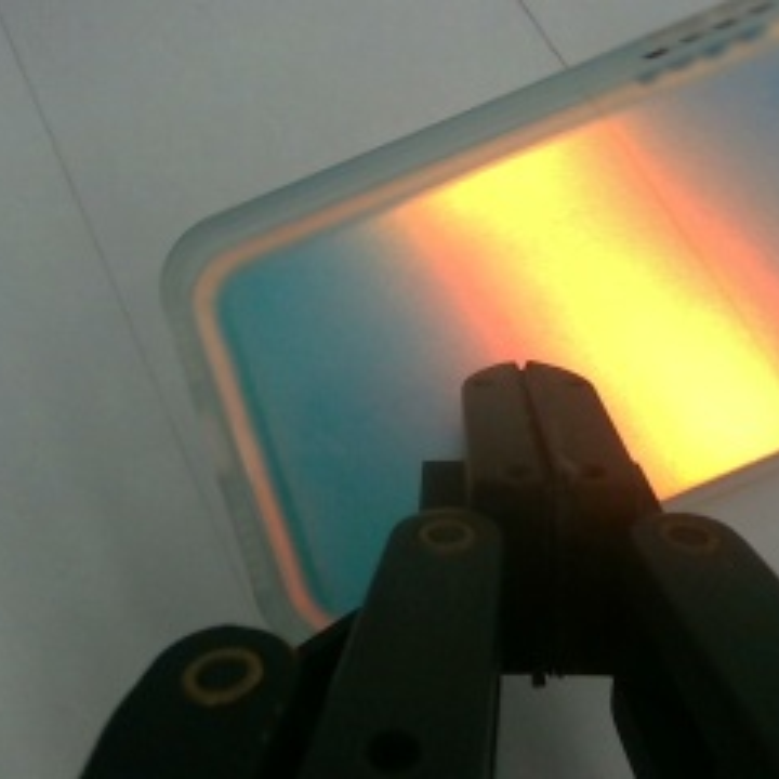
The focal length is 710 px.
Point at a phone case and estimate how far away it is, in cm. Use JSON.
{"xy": [683, 225], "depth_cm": 11.9}
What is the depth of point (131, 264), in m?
0.129
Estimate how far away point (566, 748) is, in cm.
10.3
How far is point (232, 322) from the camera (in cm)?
12.4
